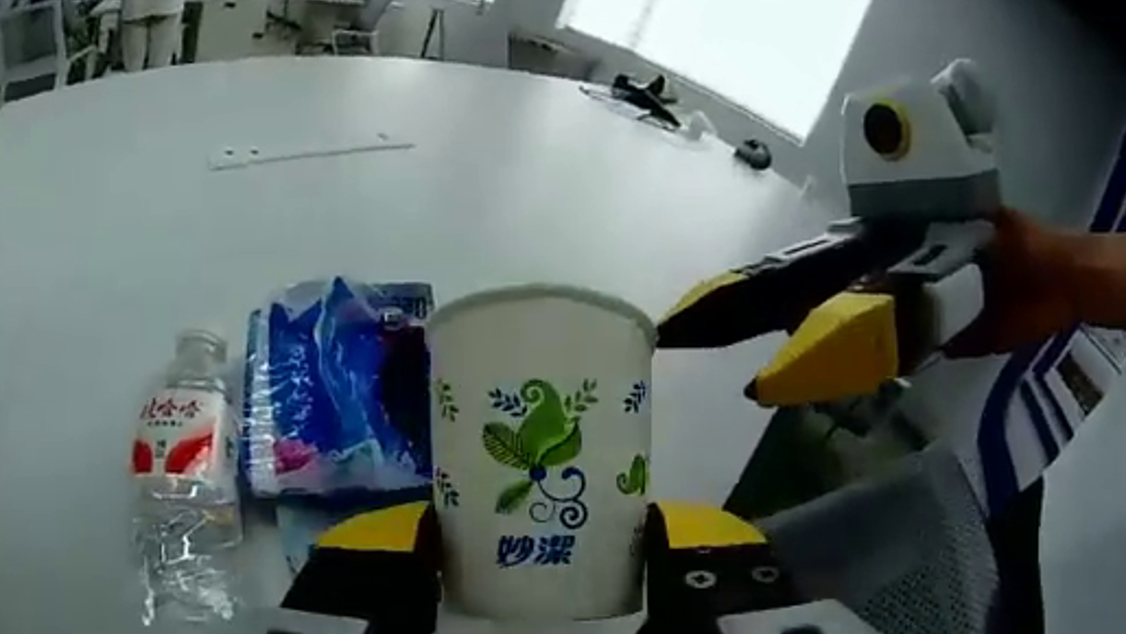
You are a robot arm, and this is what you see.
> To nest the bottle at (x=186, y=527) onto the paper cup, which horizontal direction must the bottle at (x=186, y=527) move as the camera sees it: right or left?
right
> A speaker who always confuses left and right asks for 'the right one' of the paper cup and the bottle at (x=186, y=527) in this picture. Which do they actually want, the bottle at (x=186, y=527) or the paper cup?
the bottle
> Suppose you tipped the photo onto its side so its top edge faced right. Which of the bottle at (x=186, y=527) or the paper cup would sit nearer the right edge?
the paper cup
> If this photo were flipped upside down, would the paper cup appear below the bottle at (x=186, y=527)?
yes
